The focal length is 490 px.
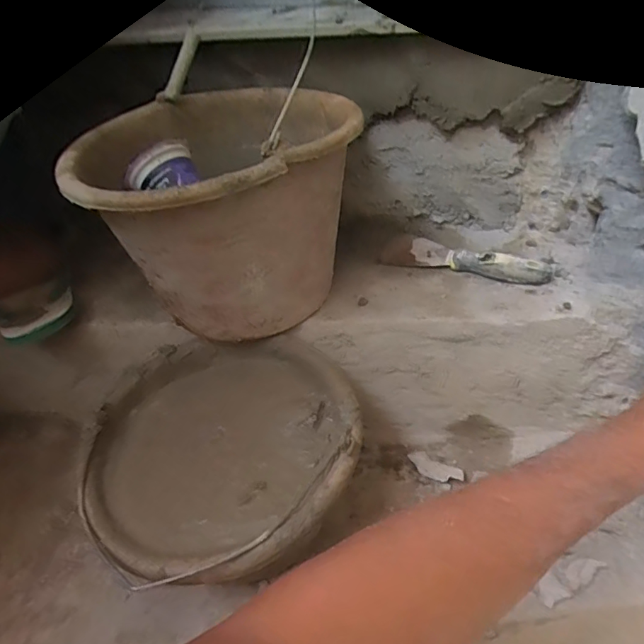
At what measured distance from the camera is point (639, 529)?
496 millimetres

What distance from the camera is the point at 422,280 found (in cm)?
57.2

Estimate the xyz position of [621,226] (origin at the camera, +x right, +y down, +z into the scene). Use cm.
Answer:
(29.1, -9.3, 47.4)

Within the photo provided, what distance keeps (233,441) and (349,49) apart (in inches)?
16.73

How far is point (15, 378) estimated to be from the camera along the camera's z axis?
792 millimetres

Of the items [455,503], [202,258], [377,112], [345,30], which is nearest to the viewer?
[455,503]

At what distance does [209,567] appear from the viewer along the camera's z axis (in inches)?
14.16

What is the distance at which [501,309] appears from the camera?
0.51 m

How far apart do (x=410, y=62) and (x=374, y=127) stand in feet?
0.27

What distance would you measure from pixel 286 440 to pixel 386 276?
23.4cm

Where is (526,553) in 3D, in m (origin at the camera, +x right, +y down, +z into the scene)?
(0.121, 0.137, 0.288)

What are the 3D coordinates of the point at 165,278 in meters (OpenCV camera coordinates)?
(-0.152, -0.042, 0.474)

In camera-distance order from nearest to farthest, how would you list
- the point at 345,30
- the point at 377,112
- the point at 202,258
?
the point at 202,258 < the point at 345,30 < the point at 377,112

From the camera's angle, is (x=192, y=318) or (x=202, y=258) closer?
(x=202, y=258)

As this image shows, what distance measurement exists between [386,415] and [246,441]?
0.677ft

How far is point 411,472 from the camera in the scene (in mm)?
583

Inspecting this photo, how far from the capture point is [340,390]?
46.7 centimetres

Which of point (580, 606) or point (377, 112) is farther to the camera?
point (377, 112)

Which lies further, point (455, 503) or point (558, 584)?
point (558, 584)

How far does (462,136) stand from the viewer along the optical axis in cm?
54.2

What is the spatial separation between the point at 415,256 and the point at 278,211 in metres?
0.23

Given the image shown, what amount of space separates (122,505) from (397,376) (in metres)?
0.31

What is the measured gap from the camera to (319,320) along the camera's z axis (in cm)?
53.8
